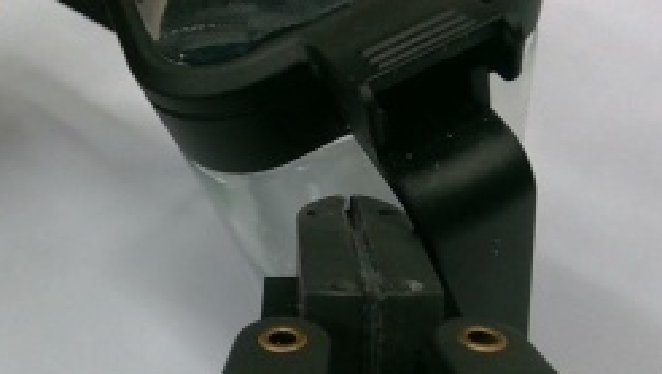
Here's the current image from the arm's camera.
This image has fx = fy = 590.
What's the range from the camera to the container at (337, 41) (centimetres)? 9.2
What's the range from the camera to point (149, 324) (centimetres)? 16.2
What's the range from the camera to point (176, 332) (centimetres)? 15.9
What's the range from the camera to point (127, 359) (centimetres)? 15.7
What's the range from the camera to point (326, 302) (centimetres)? 7.5
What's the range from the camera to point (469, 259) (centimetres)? 8.3
